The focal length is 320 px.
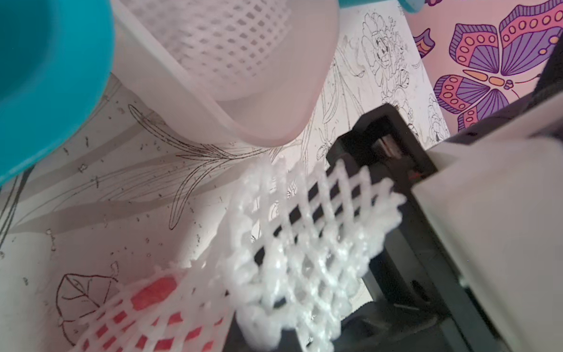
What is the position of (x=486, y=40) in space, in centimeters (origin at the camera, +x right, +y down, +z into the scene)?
(34.5, -21.7, 53.3)

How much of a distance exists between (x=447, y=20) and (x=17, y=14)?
628 mm

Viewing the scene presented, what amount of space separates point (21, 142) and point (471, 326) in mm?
137

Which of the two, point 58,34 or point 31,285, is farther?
point 31,285

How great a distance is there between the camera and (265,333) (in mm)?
79

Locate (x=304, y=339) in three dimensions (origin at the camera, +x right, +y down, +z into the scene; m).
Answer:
(0.006, 0.041, 0.094)

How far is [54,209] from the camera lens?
14.9cm

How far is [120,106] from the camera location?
0.567ft

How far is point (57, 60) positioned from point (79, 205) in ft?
0.37

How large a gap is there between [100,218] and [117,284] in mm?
33

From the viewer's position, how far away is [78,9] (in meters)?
0.07

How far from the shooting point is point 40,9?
0.06 metres

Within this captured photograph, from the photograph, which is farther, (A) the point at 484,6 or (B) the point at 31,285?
(A) the point at 484,6

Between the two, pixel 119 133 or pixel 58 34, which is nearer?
pixel 58 34

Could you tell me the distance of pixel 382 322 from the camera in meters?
0.13

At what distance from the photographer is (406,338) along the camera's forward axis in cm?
11.9

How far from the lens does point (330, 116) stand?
0.32 meters

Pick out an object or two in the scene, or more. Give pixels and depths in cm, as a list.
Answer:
- white tub (267,61): 19.5 cm
